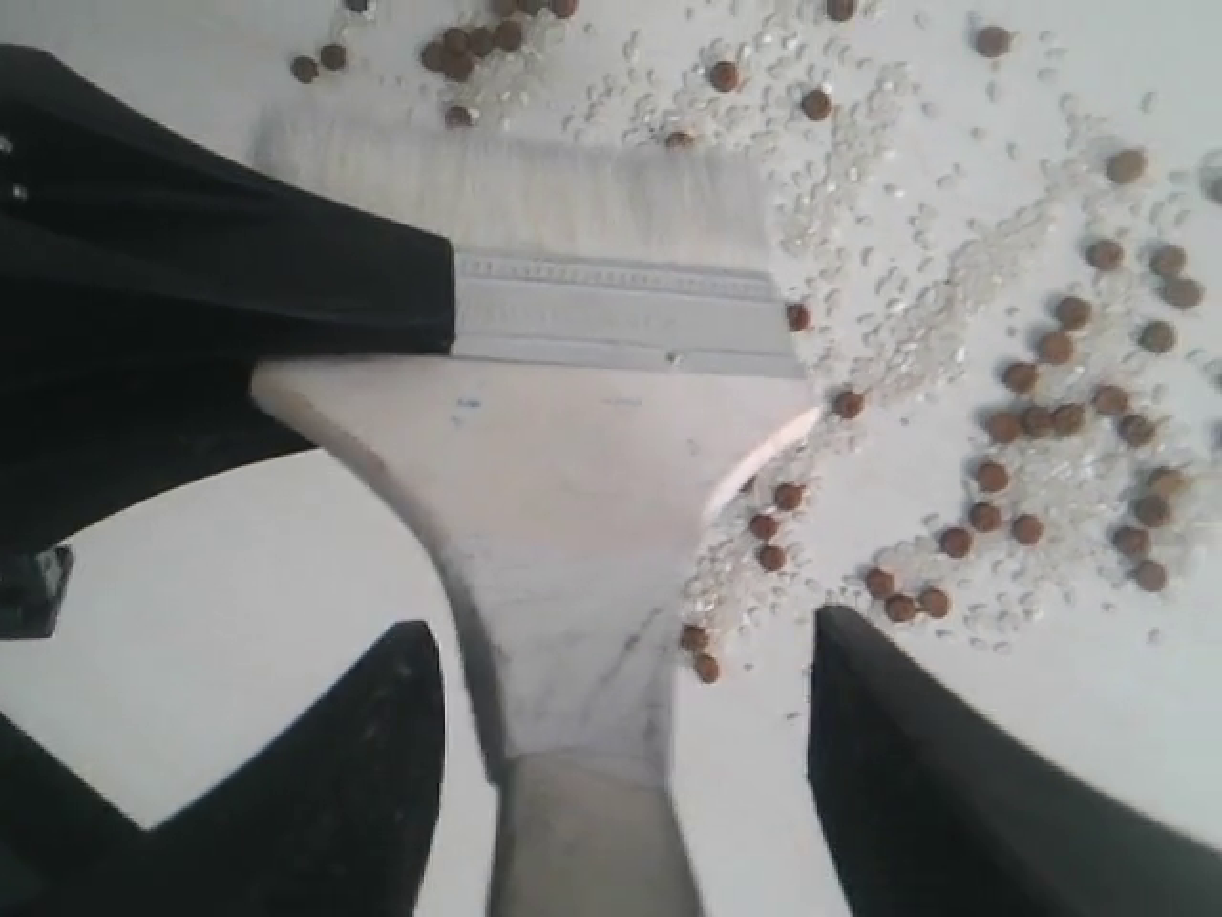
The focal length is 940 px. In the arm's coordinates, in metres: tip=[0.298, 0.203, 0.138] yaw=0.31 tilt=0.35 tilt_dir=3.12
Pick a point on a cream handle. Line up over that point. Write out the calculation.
Cream handle: pixel (573, 497)
Going straight down, the gripper lands at: (619, 686)
Offset right in the picture ≈ -0.010 m
Offset up in the picture ≈ 0.021 m
Picture right, in the arm's axes = (cos(yaw), sin(yaw)) = (cos(0.31), sin(0.31)) = (0.952, 0.305)
Picture up, in the arm's axes = (-sin(yaw), cos(yaw)) = (-0.305, 0.952)
Move = offset right · picture right + offset up · picture up = -0.010 · (0.952, 0.305) + 0.021 · (-0.305, 0.952) = (-0.016, 0.017) m
Target = tip + move = (0.298, 0.203) + (-0.016, 0.017) = (0.282, 0.220) m
Length of the move = √((-0.016)² + 0.017²) = 0.023 m
Already lined up (within 0.02 m)? 0.023 ≥ 0.02, so no
